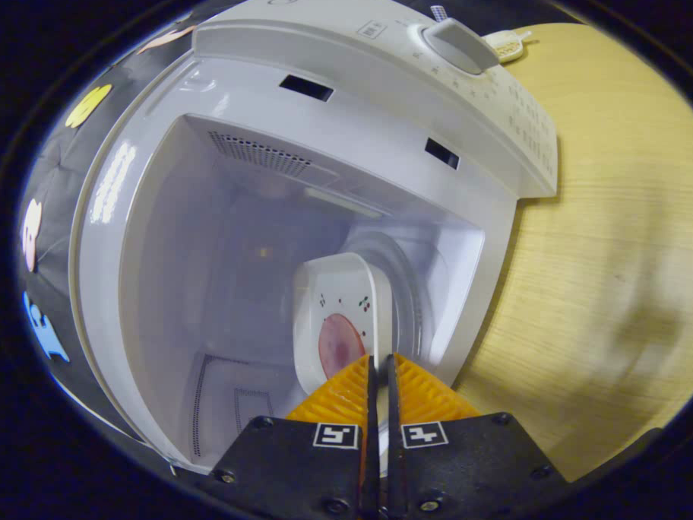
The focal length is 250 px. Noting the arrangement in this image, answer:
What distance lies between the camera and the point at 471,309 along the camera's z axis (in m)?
0.139

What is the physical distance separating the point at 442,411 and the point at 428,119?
0.493 ft

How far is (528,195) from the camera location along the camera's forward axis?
12.8cm

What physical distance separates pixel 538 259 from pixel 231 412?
0.360 m

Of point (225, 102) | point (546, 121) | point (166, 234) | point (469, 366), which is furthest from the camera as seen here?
point (166, 234)

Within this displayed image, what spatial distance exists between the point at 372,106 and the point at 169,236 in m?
0.207

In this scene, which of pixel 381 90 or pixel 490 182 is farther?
pixel 490 182

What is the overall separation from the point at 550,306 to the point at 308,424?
15.3cm

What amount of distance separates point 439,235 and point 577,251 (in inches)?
3.96

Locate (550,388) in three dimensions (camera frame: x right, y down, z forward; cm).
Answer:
(12.6, 9.3, 9.1)

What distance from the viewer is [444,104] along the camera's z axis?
0.084 m

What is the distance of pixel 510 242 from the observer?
150 millimetres

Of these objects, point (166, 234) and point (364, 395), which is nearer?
point (364, 395)

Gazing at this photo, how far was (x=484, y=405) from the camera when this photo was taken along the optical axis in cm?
12.9

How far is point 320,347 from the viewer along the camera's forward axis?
0.219 meters

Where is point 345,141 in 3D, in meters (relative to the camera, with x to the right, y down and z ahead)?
(-0.002, -0.060, 0.098)

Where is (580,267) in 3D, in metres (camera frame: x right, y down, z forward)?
(0.140, 0.005, 0.096)

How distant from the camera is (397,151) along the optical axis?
10.6 centimetres

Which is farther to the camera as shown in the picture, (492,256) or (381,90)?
(492,256)

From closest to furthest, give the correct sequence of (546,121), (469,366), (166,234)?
(546,121) → (469,366) → (166,234)

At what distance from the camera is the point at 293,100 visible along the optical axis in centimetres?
8.5

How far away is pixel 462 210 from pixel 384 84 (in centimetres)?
8.8

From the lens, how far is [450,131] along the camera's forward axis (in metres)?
0.103
